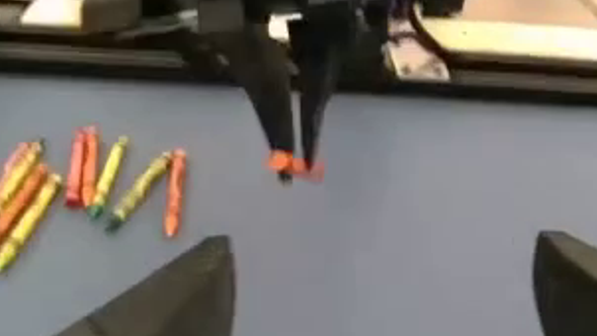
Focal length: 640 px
distance from camera to the spot at pixel (528, 311) ... 39 cm
farther of the spot at pixel (200, 259) and the spot at pixel (356, 87) ... the spot at pixel (356, 87)
range to the spot at pixel (424, 236) ... 44 cm
lens-to-spot at pixel (281, 265) distance ... 41 cm
